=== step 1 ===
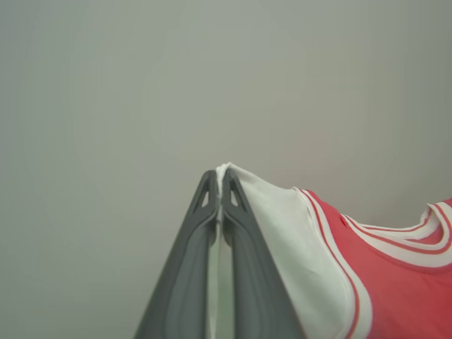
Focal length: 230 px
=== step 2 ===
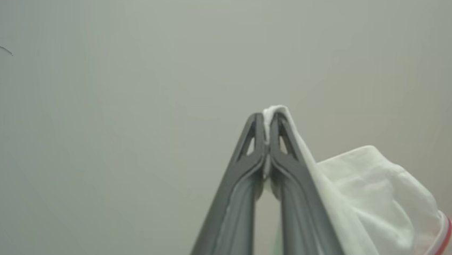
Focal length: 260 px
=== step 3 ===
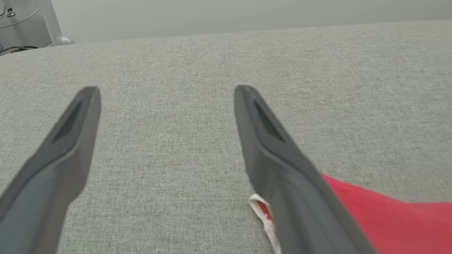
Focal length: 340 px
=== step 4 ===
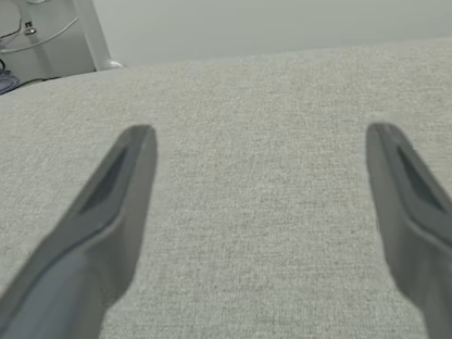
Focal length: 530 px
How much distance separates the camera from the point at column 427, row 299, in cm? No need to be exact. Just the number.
8
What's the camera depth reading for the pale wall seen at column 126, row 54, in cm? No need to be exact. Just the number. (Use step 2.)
44
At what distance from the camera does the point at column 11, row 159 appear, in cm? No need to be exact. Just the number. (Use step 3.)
25
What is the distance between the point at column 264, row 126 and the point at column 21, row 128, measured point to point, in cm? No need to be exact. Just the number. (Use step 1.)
39
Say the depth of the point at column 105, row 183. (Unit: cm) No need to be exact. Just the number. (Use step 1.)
36
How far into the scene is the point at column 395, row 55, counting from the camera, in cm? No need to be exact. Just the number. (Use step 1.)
47
